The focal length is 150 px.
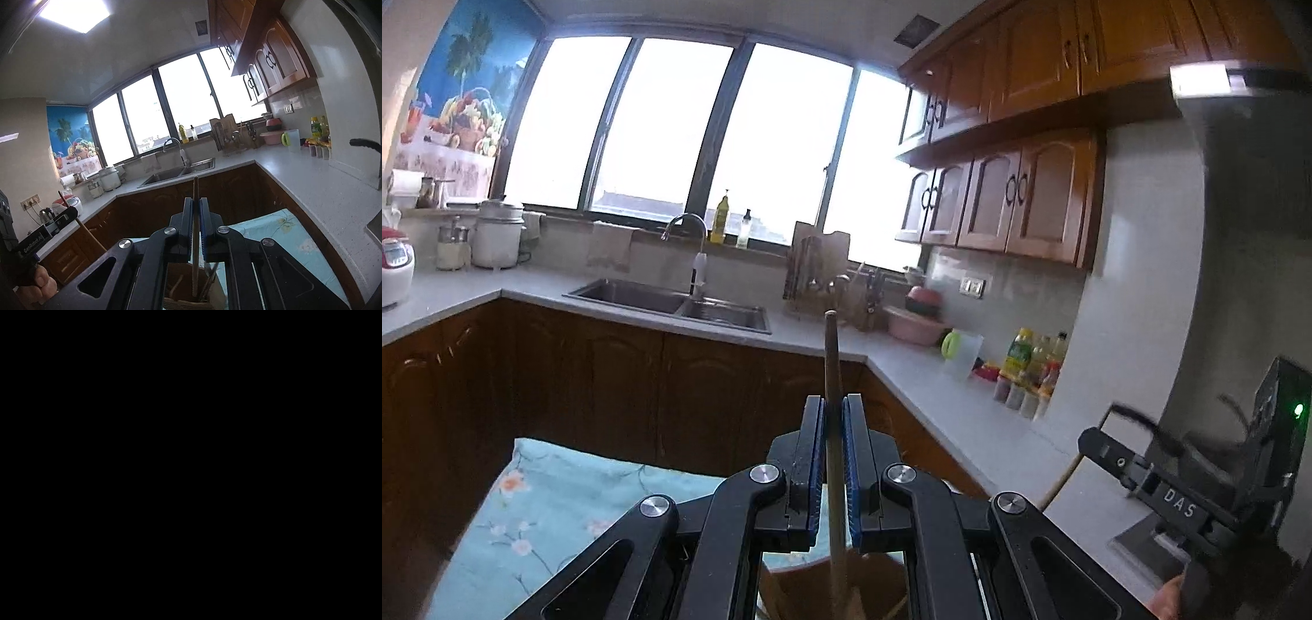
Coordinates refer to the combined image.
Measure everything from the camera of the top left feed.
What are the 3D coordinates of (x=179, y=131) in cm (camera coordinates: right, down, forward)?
(-18.0, -38.7, 173.4)

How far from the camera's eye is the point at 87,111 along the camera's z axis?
1941 mm

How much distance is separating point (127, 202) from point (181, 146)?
0.86 metres

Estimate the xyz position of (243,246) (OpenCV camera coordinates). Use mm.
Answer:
(25, 43, 64)

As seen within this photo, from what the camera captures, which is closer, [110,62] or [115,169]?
[110,62]

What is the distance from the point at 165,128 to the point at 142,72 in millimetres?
946

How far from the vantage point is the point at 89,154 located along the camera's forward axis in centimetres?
187.2

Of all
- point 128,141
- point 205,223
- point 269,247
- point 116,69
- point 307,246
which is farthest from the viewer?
point 128,141

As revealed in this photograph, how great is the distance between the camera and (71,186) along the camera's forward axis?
130.6 centimetres

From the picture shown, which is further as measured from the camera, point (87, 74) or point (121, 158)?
point (121, 158)

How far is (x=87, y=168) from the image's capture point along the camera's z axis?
1.79 meters

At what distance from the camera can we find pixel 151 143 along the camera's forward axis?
2.01 m

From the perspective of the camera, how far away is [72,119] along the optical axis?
1.58 m

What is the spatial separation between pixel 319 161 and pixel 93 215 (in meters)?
1.76

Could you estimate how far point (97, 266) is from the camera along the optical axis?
4.6 centimetres

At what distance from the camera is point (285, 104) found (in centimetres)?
121.9

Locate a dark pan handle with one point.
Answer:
(365, 144)

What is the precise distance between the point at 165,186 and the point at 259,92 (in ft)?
4.16
